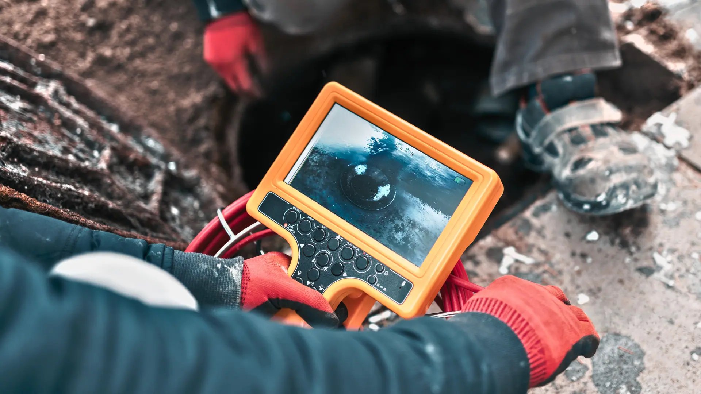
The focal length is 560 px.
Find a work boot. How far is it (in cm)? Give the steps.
Position in the image: (583, 146)
Endpoints: (533, 85), (634, 206)
Span in pixels = sqrt((634 - 533)^2 + (206 - 85)^2) = 158 px
Physical span ≈ 21.1 cm
Distance = focal length * physical span / span in pixels = 560 * 21.1 / 158 = 74.8 cm
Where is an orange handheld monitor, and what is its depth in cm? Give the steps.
Position in the image: (372, 205)
Endpoints: (282, 152), (458, 255)
Span in pixels = sqrt((458 - 282)^2 + (255 - 152)^2) = 204 px
Physical span ≈ 22.3 cm
Distance = focal length * physical span / span in pixels = 560 * 22.3 / 204 = 61.2 cm
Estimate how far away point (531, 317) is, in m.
0.529
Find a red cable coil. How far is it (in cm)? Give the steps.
Position in the image: (244, 220)
Endpoints: (206, 226), (479, 289)
Span in pixels = sqrt((479 - 206)^2 + (289 - 226)^2) = 280 px
Physical span ≈ 33.8 cm
Distance = focal length * physical span / span in pixels = 560 * 33.8 / 280 = 67.6 cm
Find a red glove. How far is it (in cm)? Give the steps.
Position in the image: (540, 323)
Endpoints: (489, 285), (589, 357)
Span in pixels = sqrt((589 - 489)^2 + (357 - 285)^2) = 123 px
Physical span ≈ 11.8 cm
Distance = focal length * physical span / span in pixels = 560 * 11.8 / 123 = 53.7 cm
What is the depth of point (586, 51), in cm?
76.2
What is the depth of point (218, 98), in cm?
108.1
